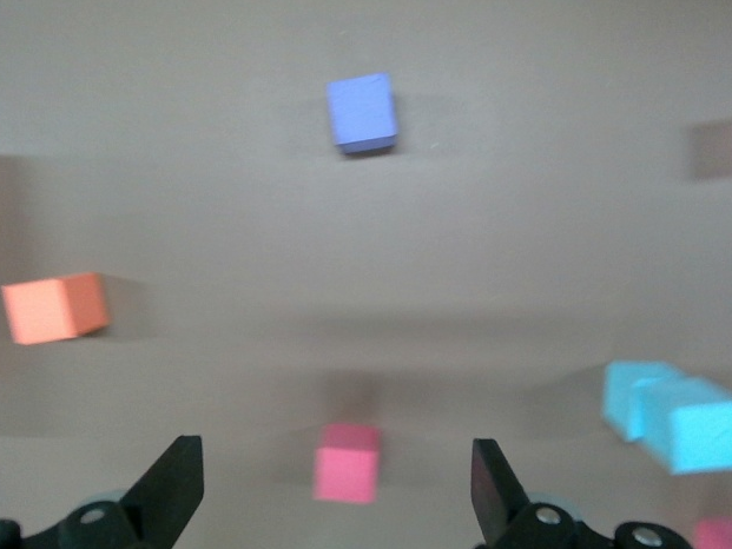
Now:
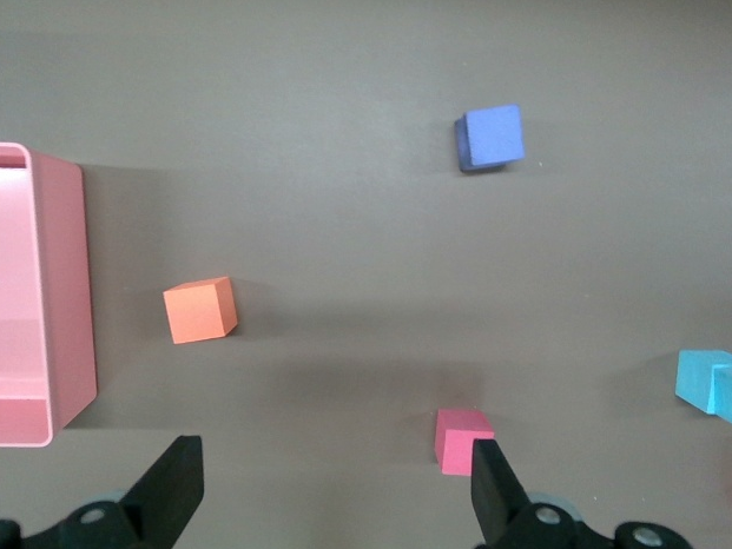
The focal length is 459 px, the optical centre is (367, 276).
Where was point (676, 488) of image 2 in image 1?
[610, 523]
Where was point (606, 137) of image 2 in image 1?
[511, 111]
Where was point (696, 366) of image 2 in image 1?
[623, 383]
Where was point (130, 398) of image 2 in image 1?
out of view
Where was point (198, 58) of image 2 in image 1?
[53, 33]
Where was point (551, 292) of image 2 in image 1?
[452, 292]
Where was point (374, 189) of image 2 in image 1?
[247, 175]
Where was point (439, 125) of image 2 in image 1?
[316, 102]
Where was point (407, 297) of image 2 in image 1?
[288, 296]
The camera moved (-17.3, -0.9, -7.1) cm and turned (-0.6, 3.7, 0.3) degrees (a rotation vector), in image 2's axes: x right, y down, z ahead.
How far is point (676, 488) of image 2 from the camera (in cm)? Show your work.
In image 1: (610, 523)
Lens distortion: small
Without the rotation = (610, 523) rotated by (0.6, -3.7, -0.3) degrees = (573, 508)
Disparity in x = 573 − 676 = -103 px
Pixels from centre = 573 − 367 = 206 px
Depth = (focal length × move right − pixels from centre × move ahead) / disparity = (459 × (-17.3) − 206 × (-7.1)) / (-103) = (-7940.7 − (-1462.6)) / (-103) = -6478.1 / (-103) = 62.9 cm
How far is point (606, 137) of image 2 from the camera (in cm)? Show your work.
In image 1: (511, 111)
Lens distortion: small
Without the rotation = (511, 111) rotated by (0.6, -3.7, -0.3) degrees = (479, 108)
Disparity in x = 479 − 606 = -127 px
Pixels from centre = 479 − 367 = 112 px
Depth = (focal length × move right − pixels from centre × move ahead) / disparity = (459 × (-17.3) − 112 × (-7.1)) / (-127) = (-7940.7 − (-795.2)) / (-127) = -7145.5 / (-127) = 56.3 cm
